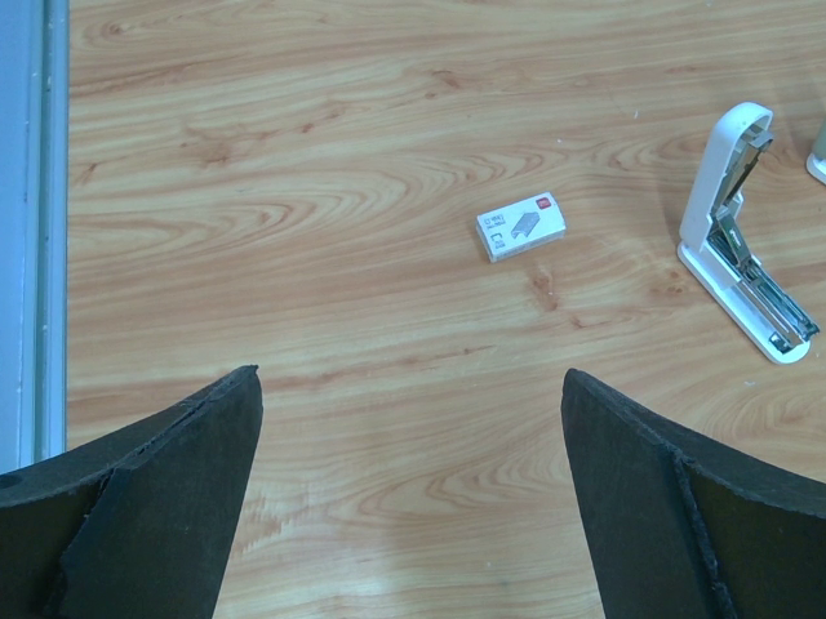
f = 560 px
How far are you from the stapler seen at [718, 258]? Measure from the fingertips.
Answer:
29.1 cm
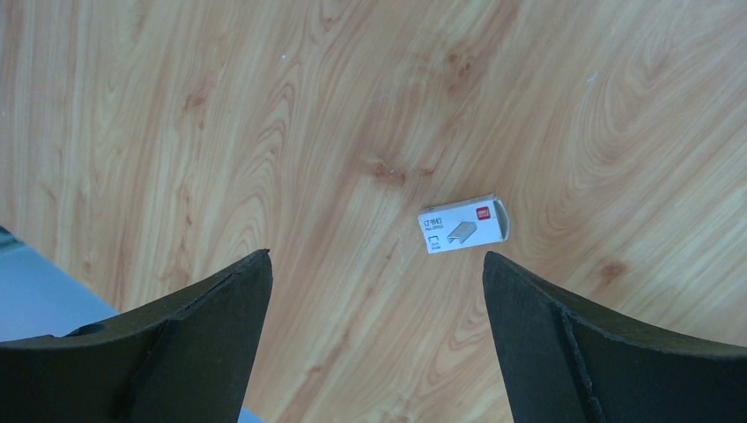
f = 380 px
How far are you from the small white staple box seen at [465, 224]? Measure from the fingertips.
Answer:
12.6 cm
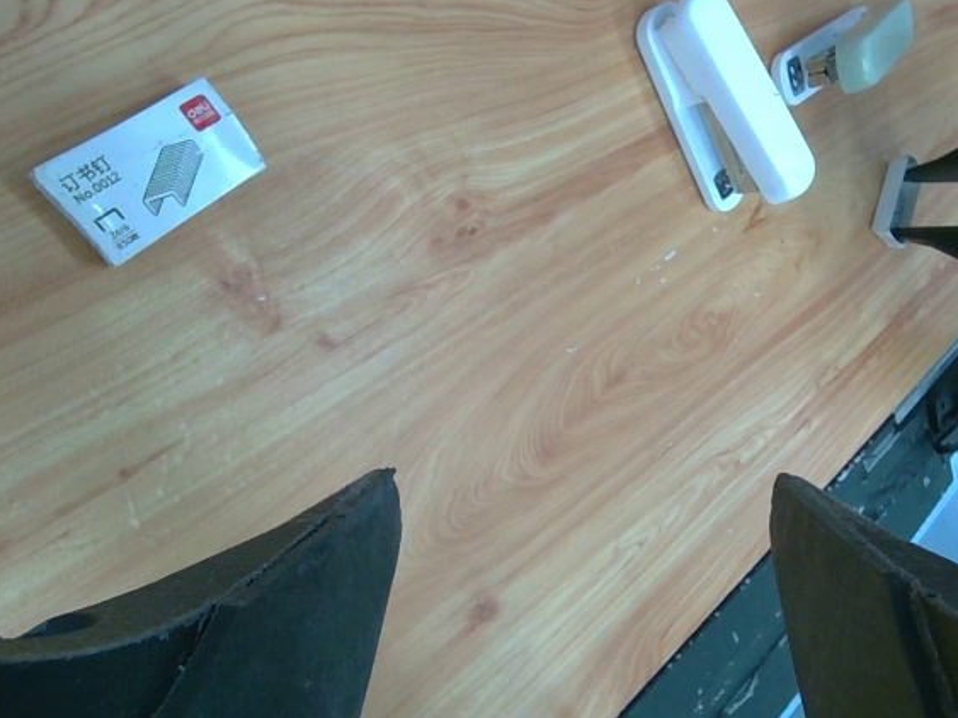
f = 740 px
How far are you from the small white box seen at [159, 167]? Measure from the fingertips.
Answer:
15.9 cm
